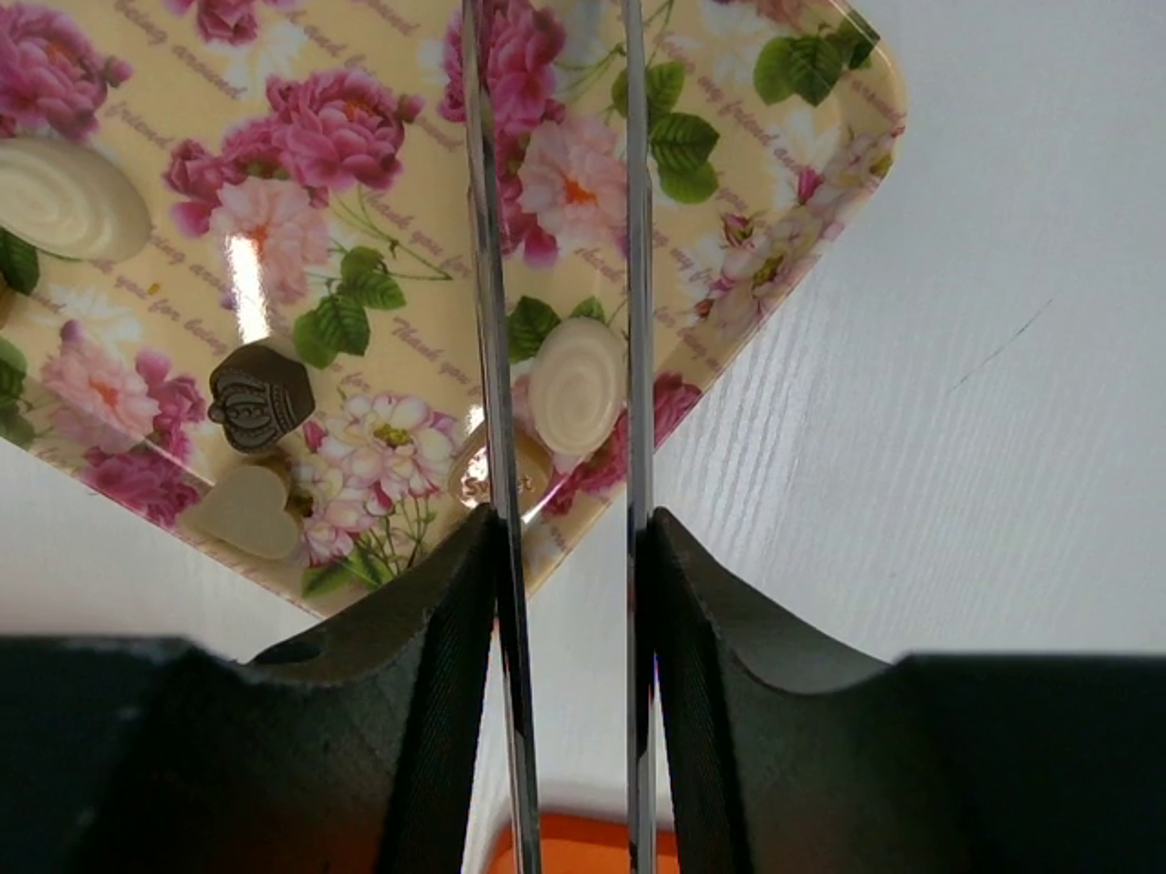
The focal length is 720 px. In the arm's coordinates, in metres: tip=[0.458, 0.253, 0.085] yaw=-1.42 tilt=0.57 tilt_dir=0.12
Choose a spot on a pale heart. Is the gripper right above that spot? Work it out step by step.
Pale heart: at (245, 510)
Where the gripper would land: (572, 445)
Error right in the image: about -0.092 m
Error up in the image: about -0.018 m
Image right, in the arm's axes = (cos(yaw), sin(yaw)) = (cos(-1.42), sin(-1.42)) = (0.150, -0.989)
Image up, in the arm's axes = (-sin(yaw), cos(yaw)) = (0.989, 0.150)
Move = error right * image right + error up * image up = -0.092 * (0.150, -0.989) + (-0.018) * (0.989, 0.150) = (-0.032, 0.088) m
Goal = tip + move = (0.458, 0.253) + (-0.032, 0.088) = (0.426, 0.341) m
Length of the move = sqrt((-0.032)^2 + 0.088^2) = 0.094 m
Lined up (within 0.02 m)? 0.094 >= 0.02, so no
